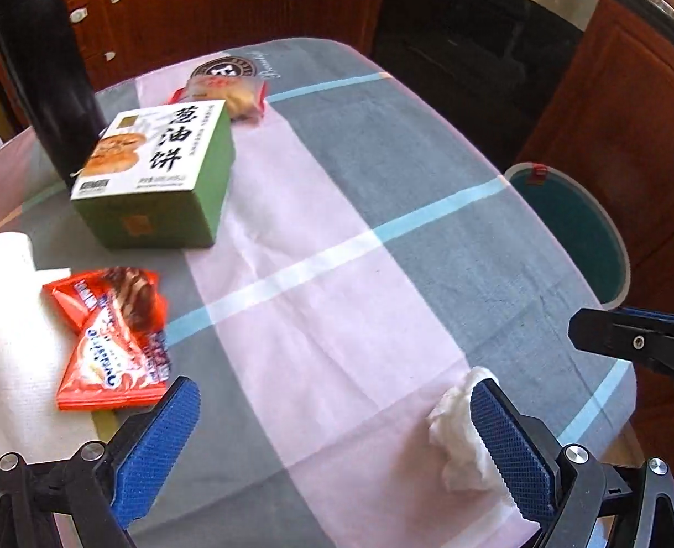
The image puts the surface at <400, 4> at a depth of 73 cm.
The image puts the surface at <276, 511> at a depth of 15 cm.
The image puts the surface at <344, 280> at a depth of 23 cm.
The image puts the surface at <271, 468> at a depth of 17 cm.
